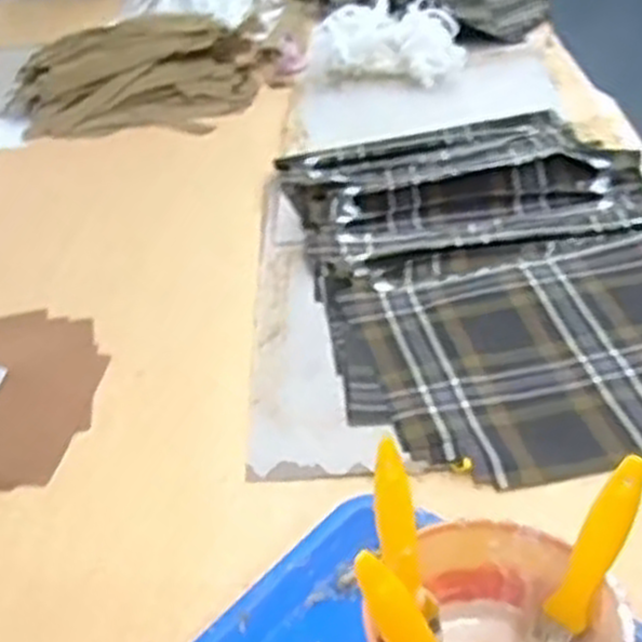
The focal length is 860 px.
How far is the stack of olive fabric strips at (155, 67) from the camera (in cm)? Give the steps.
Edge pixels: (16, 80), (265, 67)
Physical size ≈ 36.8 cm
Apparent size = √((265 - 16)² + (80 - 67)²) = 249 px
Depth = focal length × physical size / apparent size = 860 × 36.8 / 249 = 127.1 cm
